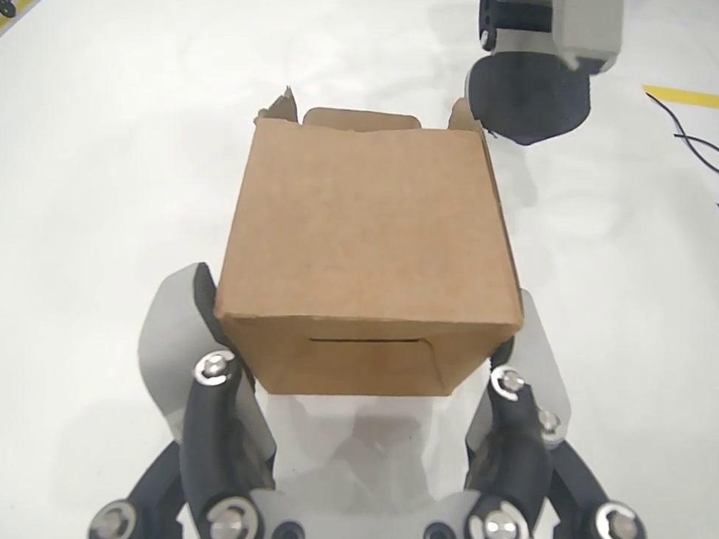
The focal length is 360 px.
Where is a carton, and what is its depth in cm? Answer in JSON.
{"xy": [361, 225], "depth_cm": 10.2}
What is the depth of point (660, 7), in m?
1.809
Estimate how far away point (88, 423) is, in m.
0.143
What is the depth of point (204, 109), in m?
0.252
